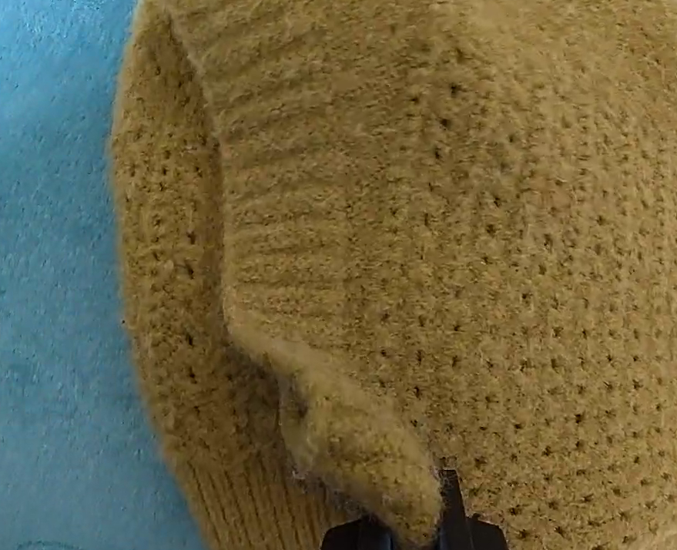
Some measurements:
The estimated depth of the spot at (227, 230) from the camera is 11.3 cm.
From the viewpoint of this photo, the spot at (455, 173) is 10.9 cm away.
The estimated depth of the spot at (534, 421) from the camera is 10.5 cm.
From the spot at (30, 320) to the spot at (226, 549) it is 7.7 cm.
